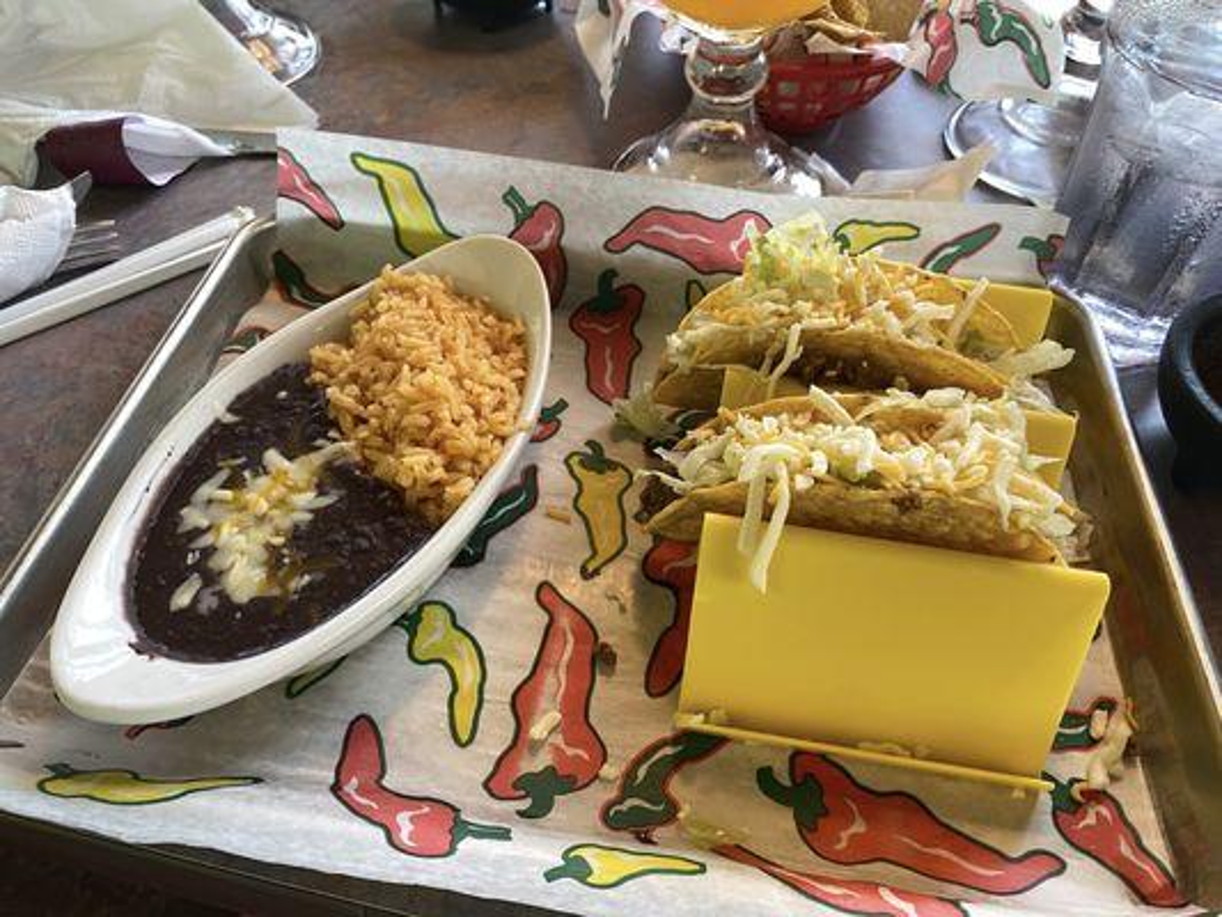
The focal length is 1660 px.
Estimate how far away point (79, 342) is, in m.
0.67
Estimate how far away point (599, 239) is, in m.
0.67
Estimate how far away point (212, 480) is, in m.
0.55
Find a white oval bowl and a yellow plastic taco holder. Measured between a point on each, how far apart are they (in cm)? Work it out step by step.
White oval bowl: at (106, 562), depth ≈ 51.4 cm
Yellow plastic taco holder: at (893, 636), depth ≈ 50.3 cm
Difference in the image plane ≈ 24.3 cm
Depth difference = 51.4 - 50.3 = 1.1 cm
Total distance = √(difference in the image plane² + depth difference²) = √(24.3² + 1.1²) = 24.3 cm
